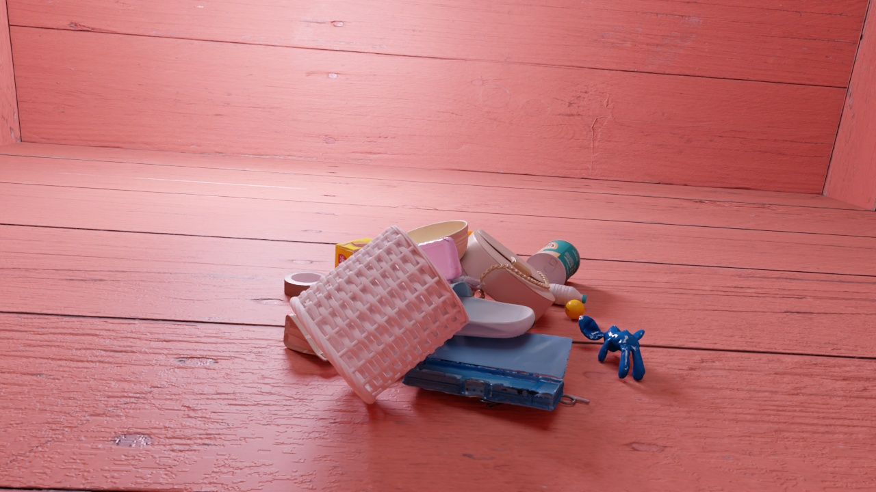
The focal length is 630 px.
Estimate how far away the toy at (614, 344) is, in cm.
111.3
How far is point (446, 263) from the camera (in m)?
1.10
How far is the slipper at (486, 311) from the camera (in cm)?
104.7
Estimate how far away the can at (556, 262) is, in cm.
147.8
